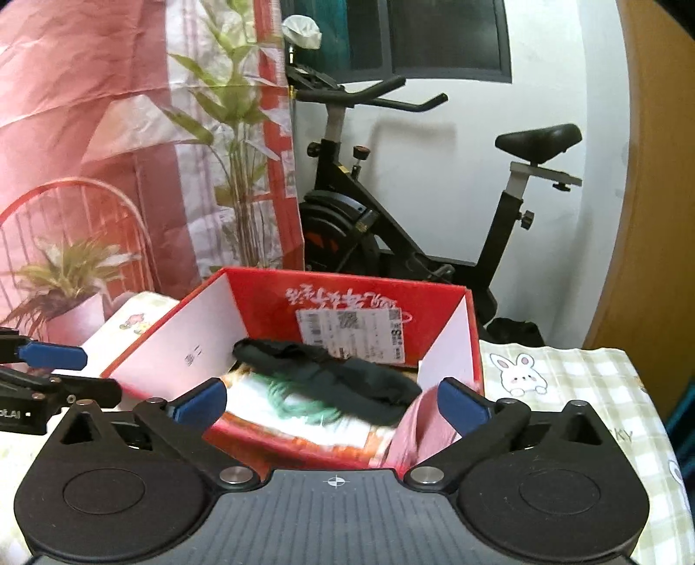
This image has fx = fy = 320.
Query: Check whether the point at (450, 181) lies at a greater depth than the point at (591, 257).
A. No B. Yes
Result: B
Query: How much farther from the viewer is the point at (168, 139) than the point at (603, 318)?
A. 135 millimeters B. 75 millimeters
Result: A
Query: In this picture, how far from the camera is the point at (147, 336)?
A. 287 millimeters B. 483 millimeters
Result: A
Query: The point at (112, 92) is how far from the camera?
A. 730 millimeters B. 430 millimeters
Result: B
